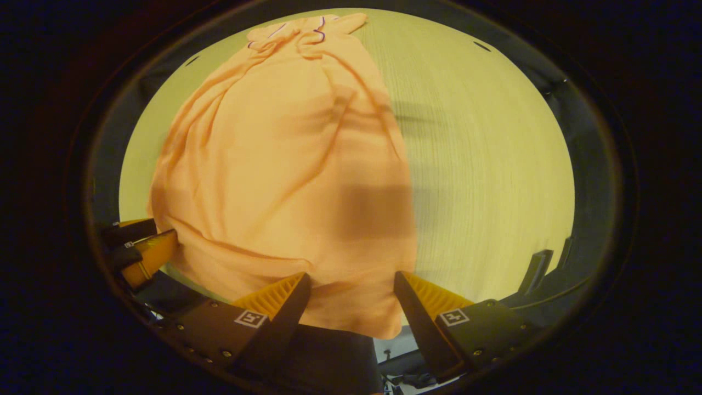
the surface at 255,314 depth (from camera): 6.3 cm.
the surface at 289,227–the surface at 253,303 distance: 6.9 cm.
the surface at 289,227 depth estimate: 12.5 cm.
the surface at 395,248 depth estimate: 12.9 cm.
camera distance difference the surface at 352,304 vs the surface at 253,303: 4.9 cm.
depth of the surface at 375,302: 12.9 cm.
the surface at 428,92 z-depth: 13.6 cm.
